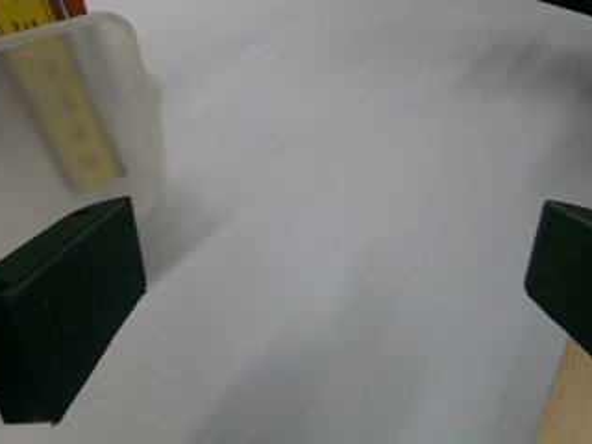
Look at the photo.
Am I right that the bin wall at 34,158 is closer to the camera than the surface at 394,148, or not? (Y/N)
Y

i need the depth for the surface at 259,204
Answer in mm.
Somewhere near 204 millimeters.

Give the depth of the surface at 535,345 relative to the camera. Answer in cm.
It's 16.3 centimeters away.

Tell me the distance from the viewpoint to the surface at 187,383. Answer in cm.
I'd estimate 14.5 centimeters.

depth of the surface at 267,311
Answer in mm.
Close to 166 millimeters.

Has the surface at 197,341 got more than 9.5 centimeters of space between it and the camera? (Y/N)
Y

